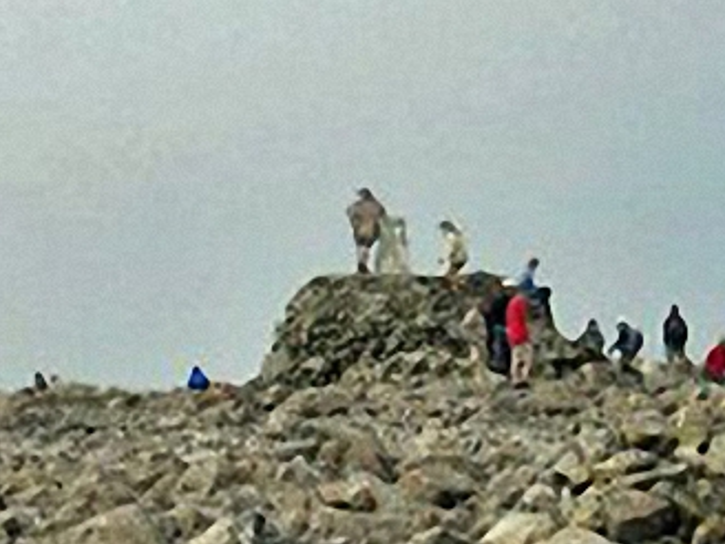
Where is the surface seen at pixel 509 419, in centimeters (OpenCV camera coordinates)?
(98, 98, 2014)

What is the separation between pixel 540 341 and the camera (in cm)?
2832

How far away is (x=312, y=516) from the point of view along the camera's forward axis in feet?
35.3

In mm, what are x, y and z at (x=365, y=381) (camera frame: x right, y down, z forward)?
(30, 970, 26782)

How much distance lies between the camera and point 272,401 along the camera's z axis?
2313 cm

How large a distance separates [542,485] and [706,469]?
2.77 feet

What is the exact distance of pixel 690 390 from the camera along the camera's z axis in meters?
22.5

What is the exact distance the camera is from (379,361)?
29.1 m

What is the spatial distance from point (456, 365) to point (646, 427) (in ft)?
55.9

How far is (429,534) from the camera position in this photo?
32.8 ft

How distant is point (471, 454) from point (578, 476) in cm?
405

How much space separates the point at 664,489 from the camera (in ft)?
33.0

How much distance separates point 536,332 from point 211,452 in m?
12.6

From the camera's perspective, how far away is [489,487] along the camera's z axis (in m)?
11.8

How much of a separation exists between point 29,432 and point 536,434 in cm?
429

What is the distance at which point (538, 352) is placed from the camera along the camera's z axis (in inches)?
1097

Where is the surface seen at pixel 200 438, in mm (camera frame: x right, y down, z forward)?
(-994, 1022, 18500)
